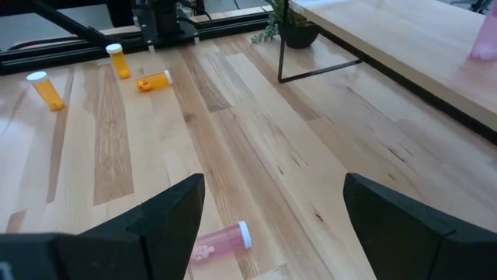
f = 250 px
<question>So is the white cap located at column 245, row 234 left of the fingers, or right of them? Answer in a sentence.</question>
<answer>Horizontally, the white cap located at column 245, row 234 is offset from the gripper to the left.</answer>
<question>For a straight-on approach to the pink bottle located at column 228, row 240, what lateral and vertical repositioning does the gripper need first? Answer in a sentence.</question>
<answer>To line the gripper up with the pink bottle located at column 228, row 240, it should move 0.034 m left and 0.129 m down.</answer>
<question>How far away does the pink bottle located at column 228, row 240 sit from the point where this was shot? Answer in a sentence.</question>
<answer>The pink bottle located at column 228, row 240 is at a depth of 0.256 m.</answer>
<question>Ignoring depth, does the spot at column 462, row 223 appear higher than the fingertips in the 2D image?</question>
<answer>No.</answer>
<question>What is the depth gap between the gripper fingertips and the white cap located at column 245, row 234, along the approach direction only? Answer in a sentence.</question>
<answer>Ignoring sideways offset, the white cap located at column 245, row 234 is ahead of the fingertips along the tool axis by 0.103 m.</answer>
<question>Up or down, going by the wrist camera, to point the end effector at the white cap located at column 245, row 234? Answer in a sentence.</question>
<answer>Per the wrist feed, pointing the jaws at the white cap located at column 245, row 234 needs a move down.</answer>
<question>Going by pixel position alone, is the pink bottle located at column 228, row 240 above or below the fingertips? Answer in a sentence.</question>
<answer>The pink bottle located at column 228, row 240 appears below the fingertips in the picture.</answer>
